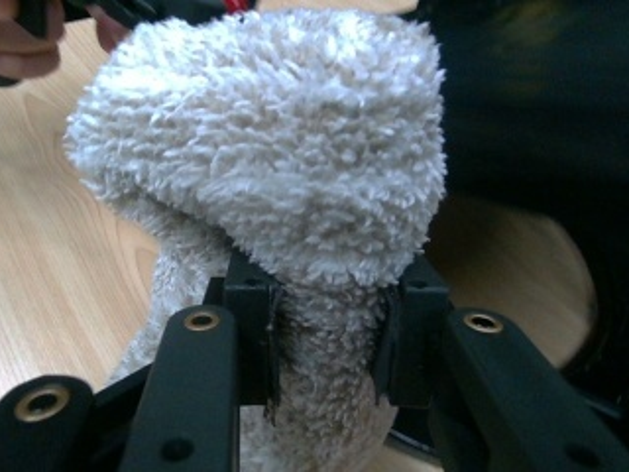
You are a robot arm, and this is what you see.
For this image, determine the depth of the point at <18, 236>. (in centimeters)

Maybe 23.4 cm.

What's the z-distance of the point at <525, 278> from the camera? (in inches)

11.3 in or so.

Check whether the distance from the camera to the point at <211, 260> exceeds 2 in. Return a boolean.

true

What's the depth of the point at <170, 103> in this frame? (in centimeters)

It's about 8.0 cm away.

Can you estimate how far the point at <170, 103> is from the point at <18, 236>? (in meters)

That's roughly 0.214 m.

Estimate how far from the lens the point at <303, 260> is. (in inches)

Approximately 3.3 in.

